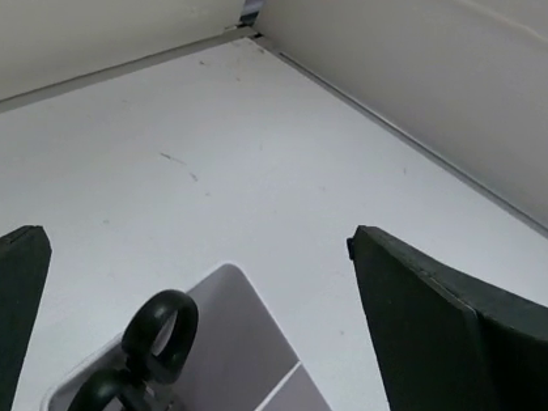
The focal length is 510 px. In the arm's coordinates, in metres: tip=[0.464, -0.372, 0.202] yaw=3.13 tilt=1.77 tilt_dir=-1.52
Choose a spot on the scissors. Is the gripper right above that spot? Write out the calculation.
Scissors: at (141, 382)
Spot straight below the gripper: (174, 307)
Offset right in the image ≈ -0.005 m
Offset up in the image ≈ -0.016 m
Image right, in the arm's axes = (cos(yaw), sin(yaw)) = (cos(3.13), sin(3.13)) = (-1.000, 0.012)
Image up, in the arm's axes = (-sin(yaw), cos(yaw)) = (-0.012, -1.000)
Move = offset right × image right + offset up × image up = -0.005 × (-1.000, 0.012) + (-0.016) × (-0.012, -1.000) = (0.005, 0.016) m
New position = tip + move = (0.464, -0.372) + (0.005, 0.016) = (0.469, -0.356) m
Distance to move = √(0.005² + 0.016²) = 0.017 m
Lined up (within 0.02 m)? 0.017 < 0.02, so yes
